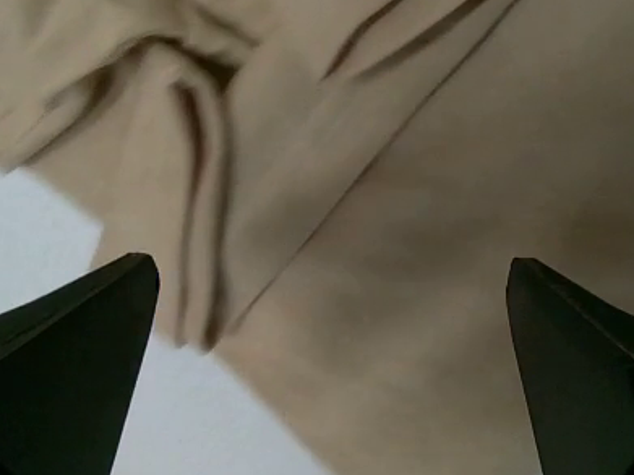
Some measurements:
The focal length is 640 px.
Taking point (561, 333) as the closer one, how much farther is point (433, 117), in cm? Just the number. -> 6.3
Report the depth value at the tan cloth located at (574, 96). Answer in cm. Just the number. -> 15.7
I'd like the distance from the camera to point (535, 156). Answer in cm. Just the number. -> 16.8
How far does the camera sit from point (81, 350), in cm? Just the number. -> 11.6
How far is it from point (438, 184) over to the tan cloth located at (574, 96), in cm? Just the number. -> 4.4
